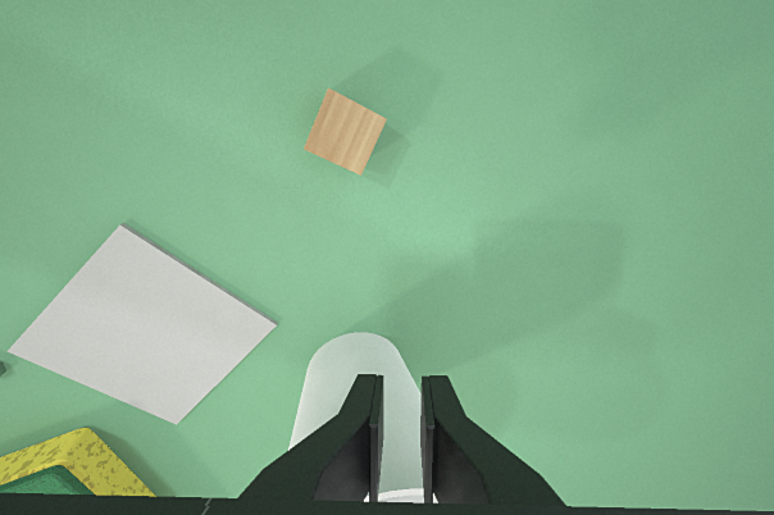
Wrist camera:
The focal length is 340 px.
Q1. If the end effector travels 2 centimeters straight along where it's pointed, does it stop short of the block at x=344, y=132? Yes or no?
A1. Yes

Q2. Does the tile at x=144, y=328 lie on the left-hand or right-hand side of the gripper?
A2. Left

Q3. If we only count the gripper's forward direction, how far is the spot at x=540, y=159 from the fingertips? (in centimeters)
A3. 9.8 centimeters

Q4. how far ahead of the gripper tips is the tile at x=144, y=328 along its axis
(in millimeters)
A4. 70 millimeters

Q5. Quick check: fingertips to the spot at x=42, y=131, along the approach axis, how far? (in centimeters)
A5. 4.5 centimeters

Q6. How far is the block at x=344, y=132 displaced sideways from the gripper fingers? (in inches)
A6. 0.9 inches to the left

